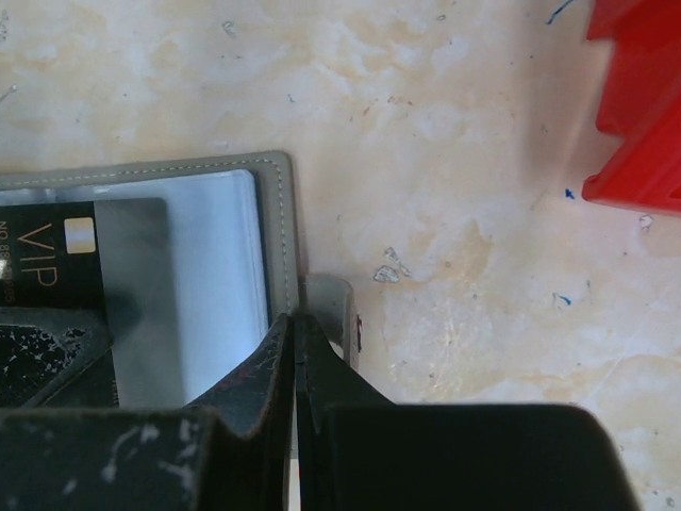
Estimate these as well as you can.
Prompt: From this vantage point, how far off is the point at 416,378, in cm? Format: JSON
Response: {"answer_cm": 15.8}

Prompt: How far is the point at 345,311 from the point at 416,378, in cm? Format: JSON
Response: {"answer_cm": 3.4}

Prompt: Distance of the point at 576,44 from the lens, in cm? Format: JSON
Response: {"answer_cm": 14.9}

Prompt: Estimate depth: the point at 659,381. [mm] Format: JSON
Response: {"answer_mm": 157}

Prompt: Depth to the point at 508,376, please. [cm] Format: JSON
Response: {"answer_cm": 15.8}

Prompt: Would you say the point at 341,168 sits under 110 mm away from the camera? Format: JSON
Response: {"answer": false}

